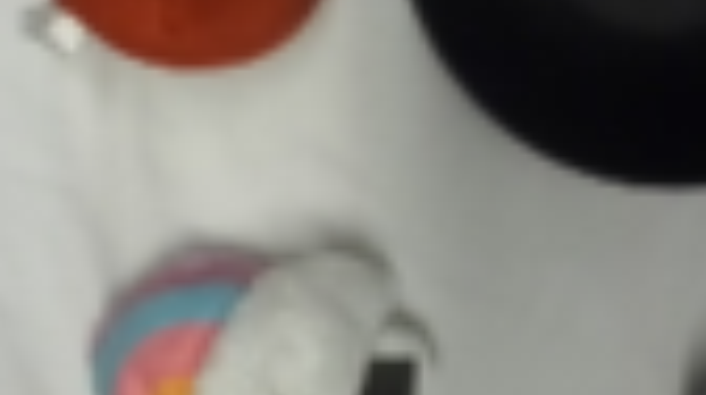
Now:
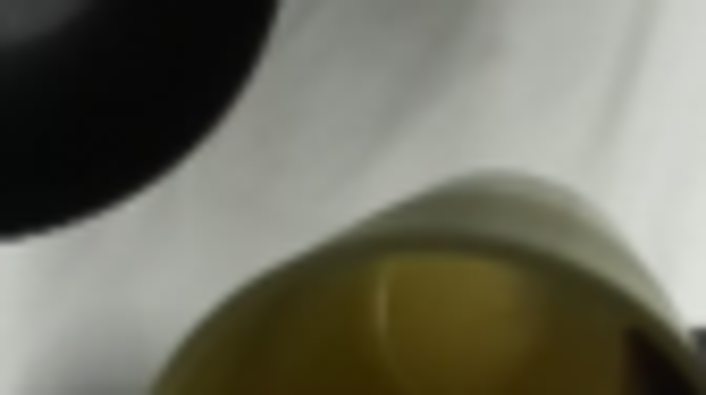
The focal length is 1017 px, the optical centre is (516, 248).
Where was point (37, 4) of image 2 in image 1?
out of view
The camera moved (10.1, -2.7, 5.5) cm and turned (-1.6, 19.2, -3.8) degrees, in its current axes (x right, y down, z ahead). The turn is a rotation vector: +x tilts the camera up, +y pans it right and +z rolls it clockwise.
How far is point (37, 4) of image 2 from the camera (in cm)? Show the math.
Same point in image 1: out of view, so can't triangulate
Depth by eye ≈ 30.3 cm
